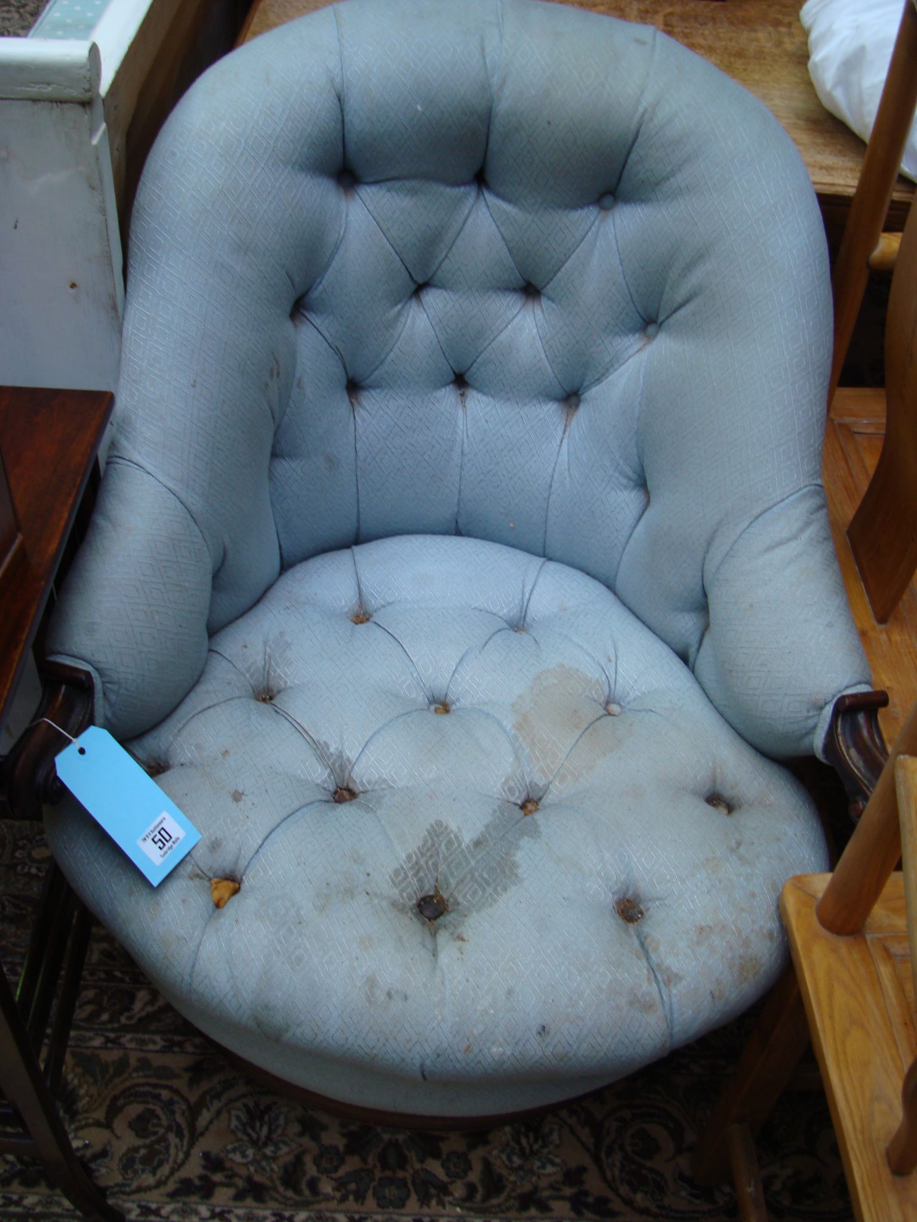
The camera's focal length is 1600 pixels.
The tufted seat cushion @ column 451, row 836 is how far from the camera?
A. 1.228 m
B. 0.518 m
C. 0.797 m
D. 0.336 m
A

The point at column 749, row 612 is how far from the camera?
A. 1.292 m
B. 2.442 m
A

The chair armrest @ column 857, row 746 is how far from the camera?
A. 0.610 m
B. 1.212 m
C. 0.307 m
B

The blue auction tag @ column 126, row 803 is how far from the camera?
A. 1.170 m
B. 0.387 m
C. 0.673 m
A

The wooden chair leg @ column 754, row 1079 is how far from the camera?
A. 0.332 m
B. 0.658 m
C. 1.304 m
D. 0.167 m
C

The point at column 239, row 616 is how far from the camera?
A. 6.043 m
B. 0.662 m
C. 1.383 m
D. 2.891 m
C

